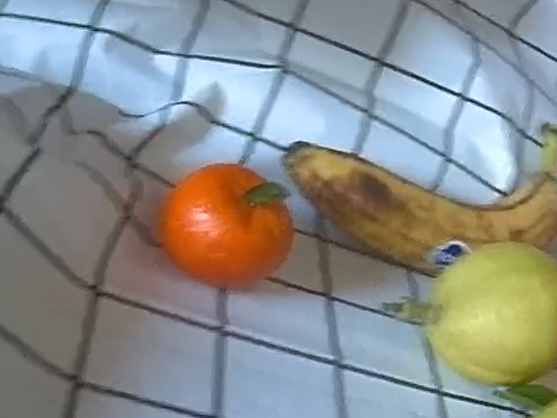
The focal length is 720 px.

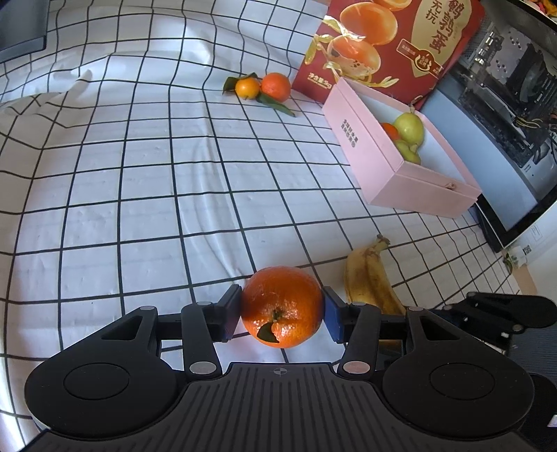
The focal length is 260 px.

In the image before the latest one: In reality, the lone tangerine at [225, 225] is 49 mm wide.
